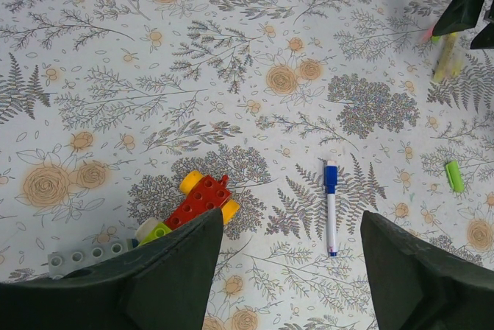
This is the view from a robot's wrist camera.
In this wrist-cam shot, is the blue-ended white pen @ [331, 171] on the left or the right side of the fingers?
right
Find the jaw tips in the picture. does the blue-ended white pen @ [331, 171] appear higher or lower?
higher
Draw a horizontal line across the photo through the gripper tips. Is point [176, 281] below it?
yes
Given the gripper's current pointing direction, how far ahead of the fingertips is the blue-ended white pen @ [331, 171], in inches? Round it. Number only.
7
